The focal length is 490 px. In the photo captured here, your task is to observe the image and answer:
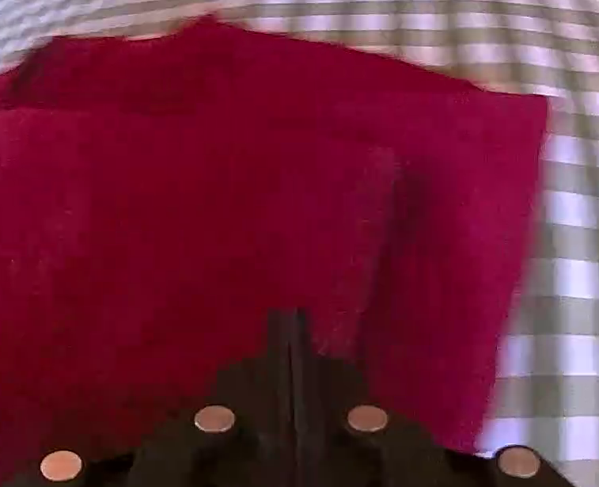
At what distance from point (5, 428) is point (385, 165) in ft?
0.536

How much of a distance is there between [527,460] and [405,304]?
85mm

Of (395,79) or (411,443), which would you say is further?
(395,79)

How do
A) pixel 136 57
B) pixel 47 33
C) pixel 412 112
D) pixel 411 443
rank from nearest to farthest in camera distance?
pixel 411 443, pixel 412 112, pixel 136 57, pixel 47 33

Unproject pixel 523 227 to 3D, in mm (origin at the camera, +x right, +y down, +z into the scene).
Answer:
(77, -4, 154)

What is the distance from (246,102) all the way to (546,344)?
15.4 cm

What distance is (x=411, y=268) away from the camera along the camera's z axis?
156mm

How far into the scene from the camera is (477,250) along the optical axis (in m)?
0.154

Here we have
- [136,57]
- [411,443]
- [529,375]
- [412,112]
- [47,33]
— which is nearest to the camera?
[411,443]

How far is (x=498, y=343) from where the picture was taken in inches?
5.50

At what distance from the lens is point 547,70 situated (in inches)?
7.32

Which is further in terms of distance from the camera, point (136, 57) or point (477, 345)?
point (136, 57)

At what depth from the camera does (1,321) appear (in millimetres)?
162

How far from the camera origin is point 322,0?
23.9 cm

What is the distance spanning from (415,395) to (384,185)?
0.223ft

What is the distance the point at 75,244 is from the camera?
172 mm

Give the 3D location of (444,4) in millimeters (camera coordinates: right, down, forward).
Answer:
(75, -121, 219)

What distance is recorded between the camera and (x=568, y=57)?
0.187 m

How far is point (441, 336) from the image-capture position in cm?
14.4

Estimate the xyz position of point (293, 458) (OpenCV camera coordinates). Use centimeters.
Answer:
(-0.1, 3.5, 7.5)

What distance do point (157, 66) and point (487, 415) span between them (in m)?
0.215

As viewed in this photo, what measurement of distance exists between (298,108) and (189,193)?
0.197ft

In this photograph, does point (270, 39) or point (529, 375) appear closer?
point (529, 375)
